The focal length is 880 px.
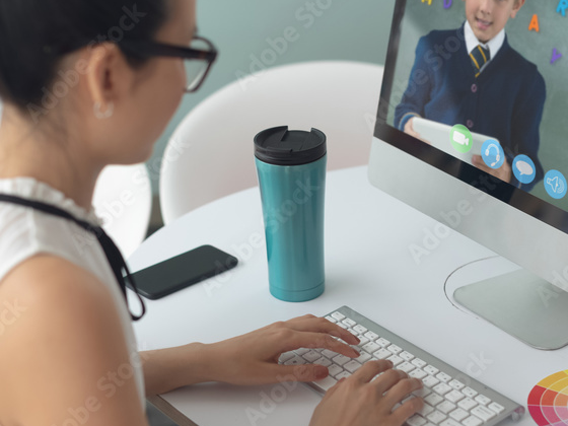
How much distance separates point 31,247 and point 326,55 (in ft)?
7.46

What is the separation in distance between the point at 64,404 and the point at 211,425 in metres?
0.34

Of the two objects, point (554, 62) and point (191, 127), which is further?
point (191, 127)

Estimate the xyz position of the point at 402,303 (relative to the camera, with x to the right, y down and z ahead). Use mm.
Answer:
(168, 129, 1243)

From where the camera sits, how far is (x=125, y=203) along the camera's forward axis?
181cm

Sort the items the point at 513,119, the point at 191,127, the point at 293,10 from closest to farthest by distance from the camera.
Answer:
the point at 513,119
the point at 191,127
the point at 293,10

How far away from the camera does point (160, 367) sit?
3.58 feet

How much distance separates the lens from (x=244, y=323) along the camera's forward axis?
124cm

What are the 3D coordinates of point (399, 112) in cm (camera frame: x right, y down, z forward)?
(17, -15, 129)

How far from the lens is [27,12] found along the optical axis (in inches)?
29.7

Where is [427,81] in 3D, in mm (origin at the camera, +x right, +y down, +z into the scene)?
(201, -184, 1231)

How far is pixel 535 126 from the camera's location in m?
1.07

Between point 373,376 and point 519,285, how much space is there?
33 cm

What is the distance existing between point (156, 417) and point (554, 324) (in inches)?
55.1

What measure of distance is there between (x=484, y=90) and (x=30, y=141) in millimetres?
583

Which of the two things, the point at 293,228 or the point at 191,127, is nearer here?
the point at 293,228

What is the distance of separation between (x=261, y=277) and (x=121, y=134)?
0.55 meters

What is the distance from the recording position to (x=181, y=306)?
51.0 inches

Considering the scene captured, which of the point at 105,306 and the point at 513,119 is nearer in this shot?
the point at 105,306

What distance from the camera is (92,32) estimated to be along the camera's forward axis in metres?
0.76

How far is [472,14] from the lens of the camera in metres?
1.14

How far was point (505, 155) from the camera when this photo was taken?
1.12 meters

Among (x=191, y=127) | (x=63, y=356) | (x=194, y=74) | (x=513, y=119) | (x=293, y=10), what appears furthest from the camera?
(x=293, y=10)
